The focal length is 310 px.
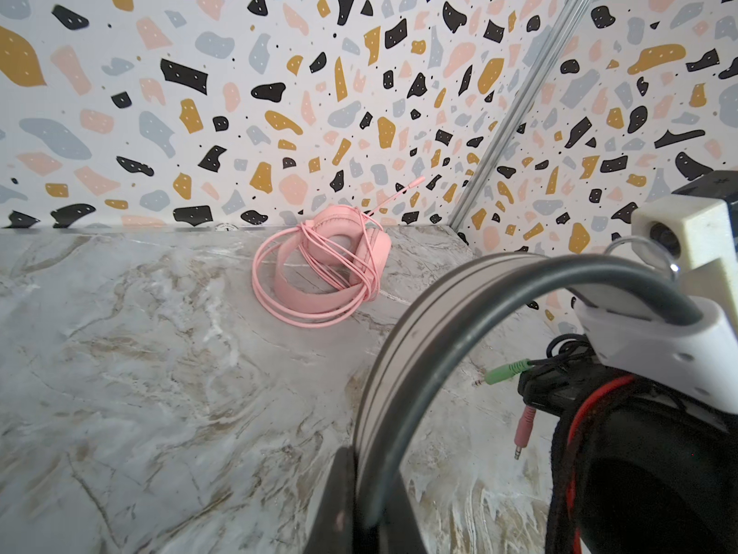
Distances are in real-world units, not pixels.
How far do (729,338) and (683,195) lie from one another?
11.2 centimetres

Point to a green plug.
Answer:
(507, 372)

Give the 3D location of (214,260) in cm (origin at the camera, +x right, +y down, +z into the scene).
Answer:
(-23.5, -2.2, 47.4)

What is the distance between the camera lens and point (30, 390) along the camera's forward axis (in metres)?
0.281

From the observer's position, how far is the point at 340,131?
57.1cm

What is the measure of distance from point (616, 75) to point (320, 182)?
1.995ft

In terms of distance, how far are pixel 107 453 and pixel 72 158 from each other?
35.0 centimetres

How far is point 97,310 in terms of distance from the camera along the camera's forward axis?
355mm

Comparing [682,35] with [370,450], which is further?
[682,35]

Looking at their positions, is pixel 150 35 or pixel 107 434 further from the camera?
pixel 150 35

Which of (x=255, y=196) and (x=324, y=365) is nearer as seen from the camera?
(x=324, y=365)

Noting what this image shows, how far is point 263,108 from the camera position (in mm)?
484

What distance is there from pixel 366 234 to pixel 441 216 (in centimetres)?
47.5

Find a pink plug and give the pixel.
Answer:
(524, 425)

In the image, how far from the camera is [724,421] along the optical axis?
3.96 inches

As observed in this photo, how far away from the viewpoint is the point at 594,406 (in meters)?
0.133

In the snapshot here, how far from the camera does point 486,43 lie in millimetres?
609

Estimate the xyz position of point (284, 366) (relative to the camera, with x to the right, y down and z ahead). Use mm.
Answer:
(-106, 107, 388)

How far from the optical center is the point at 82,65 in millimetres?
359
